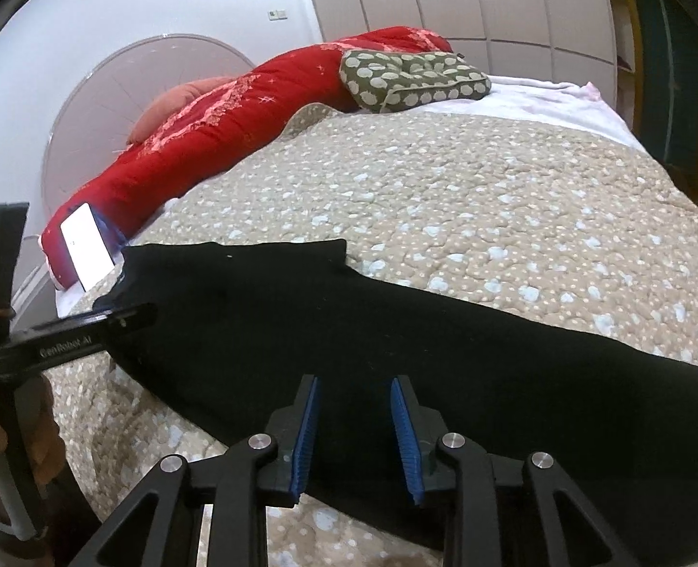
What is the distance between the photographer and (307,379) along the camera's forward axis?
11.0 centimetres

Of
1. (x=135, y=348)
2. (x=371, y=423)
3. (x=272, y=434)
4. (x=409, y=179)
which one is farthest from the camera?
(x=409, y=179)

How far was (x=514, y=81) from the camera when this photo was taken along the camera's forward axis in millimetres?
785

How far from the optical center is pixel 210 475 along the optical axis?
62mm

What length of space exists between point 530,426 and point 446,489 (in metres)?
0.075

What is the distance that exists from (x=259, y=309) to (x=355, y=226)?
0.126 metres

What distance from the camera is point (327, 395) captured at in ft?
0.466

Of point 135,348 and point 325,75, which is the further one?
point 325,75

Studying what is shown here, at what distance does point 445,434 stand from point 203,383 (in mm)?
152

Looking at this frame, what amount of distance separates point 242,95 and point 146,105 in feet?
3.202

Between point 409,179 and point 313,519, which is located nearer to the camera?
point 313,519

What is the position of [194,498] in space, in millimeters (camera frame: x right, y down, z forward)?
(-42, 57, 56)

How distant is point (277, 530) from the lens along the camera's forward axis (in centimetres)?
10.5

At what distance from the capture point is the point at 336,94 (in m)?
0.640

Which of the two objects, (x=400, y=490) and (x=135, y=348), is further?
(x=135, y=348)

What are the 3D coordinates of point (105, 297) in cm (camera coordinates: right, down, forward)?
(-30.3, 1.0, 27.9)

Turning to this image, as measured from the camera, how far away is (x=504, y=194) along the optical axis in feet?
0.883

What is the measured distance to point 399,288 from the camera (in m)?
0.178

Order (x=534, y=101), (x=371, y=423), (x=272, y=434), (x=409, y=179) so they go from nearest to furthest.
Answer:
(x=272, y=434), (x=371, y=423), (x=409, y=179), (x=534, y=101)

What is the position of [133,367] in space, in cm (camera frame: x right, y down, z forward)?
(-18.1, 6.6, 19.5)

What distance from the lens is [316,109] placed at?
615 millimetres

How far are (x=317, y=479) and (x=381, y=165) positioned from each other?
0.352 metres

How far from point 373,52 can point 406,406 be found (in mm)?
818
